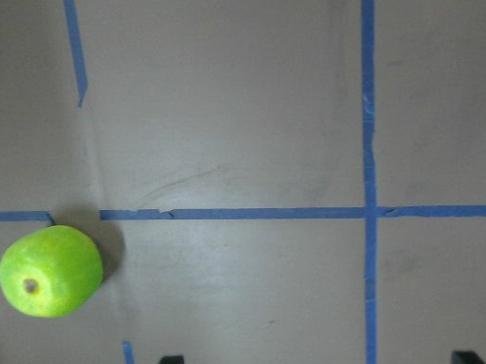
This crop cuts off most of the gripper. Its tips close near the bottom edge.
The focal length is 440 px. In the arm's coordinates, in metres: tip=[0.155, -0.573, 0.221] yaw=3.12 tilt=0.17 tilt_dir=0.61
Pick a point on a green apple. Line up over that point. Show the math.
Green apple: at (51, 271)
Spot straight below the gripper: (333, 217)
Offset right in the picture ≈ -0.230 m
Offset up in the picture ≈ -0.034 m
Picture right, in the arm's axes = (cos(yaw), sin(yaw)) = (cos(3.12), sin(3.12)) = (-1.000, 0.022)
Picture up, in the arm's axes = (-sin(yaw), cos(yaw)) = (-0.022, -1.000)
Move = offset right · picture right + offset up · picture up = -0.230 · (-1.000, 0.022) + (-0.034) · (-0.022, -1.000) = (0.231, 0.029) m
Target = tip + move = (0.155, -0.573) + (0.231, 0.029) = (0.386, -0.544) m
Length of the move = √(0.231² + 0.029²) = 0.233 m
Lined up before the move (within 0.02 m)? 0.233 ≥ 0.02, so no
